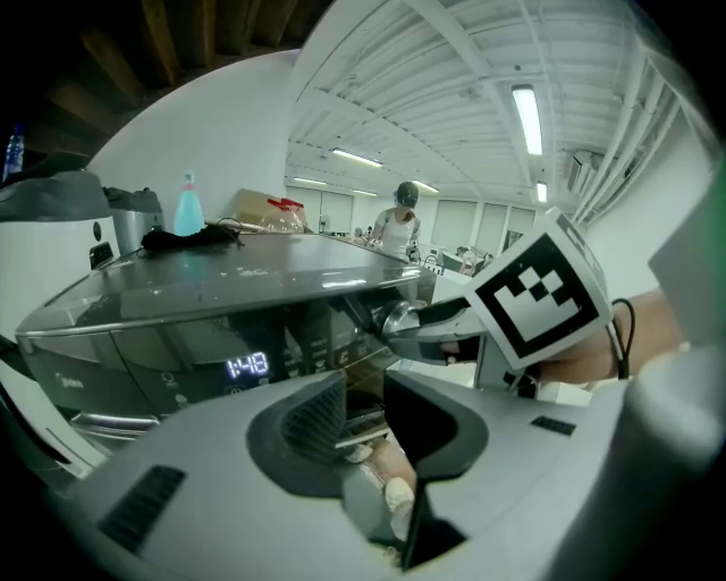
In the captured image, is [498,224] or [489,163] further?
[498,224]

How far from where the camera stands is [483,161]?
2.489 metres

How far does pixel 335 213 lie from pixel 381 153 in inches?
109.60

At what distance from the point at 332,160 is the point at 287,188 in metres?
2.473

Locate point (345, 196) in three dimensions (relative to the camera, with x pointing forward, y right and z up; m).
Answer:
(5.485, -0.656, 3.161)

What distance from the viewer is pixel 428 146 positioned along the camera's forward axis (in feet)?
8.491

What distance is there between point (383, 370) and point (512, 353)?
195mm

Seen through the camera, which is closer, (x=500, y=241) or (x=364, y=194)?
(x=500, y=241)

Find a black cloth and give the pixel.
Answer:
(191, 241)

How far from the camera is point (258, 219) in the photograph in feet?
3.550

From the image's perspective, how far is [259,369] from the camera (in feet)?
0.403

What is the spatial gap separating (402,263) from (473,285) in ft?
0.708

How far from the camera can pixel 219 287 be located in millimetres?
124

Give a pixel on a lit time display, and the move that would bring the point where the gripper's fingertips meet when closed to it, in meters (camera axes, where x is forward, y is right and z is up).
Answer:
(245, 367), offset (0.006, -0.104, -0.011)

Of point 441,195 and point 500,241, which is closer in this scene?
point 500,241

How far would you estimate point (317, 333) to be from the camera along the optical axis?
0.149 meters

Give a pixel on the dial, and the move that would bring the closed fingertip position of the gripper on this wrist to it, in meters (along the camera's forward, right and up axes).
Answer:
(401, 322), offset (0.091, 0.036, 0.012)

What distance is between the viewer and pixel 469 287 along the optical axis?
0.308 feet

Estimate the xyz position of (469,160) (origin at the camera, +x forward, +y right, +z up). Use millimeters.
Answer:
(2643, 2100, 2567)

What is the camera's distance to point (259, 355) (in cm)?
12.1
